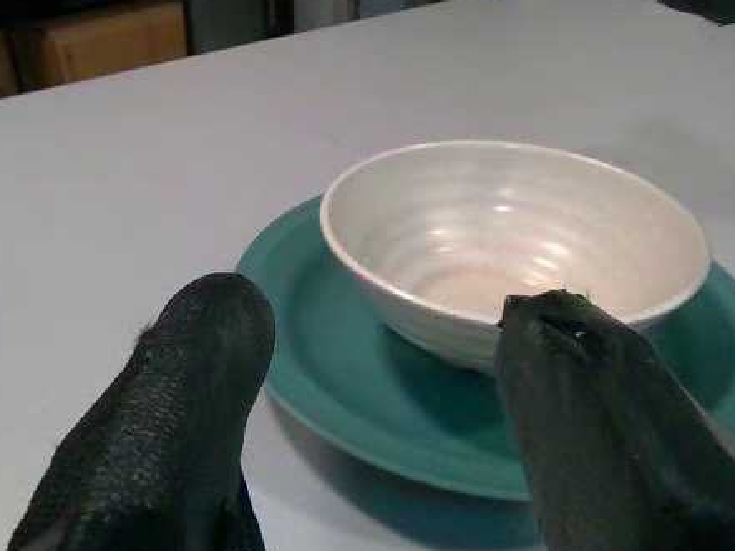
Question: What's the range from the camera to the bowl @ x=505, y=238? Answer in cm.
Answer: 30.4 centimetres

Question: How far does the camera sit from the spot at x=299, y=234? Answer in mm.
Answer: 311 millimetres

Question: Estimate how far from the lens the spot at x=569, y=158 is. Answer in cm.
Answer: 29.6 centimetres

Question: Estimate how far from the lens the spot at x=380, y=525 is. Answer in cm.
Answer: 22.2 centimetres

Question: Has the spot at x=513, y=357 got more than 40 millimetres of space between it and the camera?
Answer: yes

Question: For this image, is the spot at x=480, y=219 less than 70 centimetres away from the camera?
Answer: yes

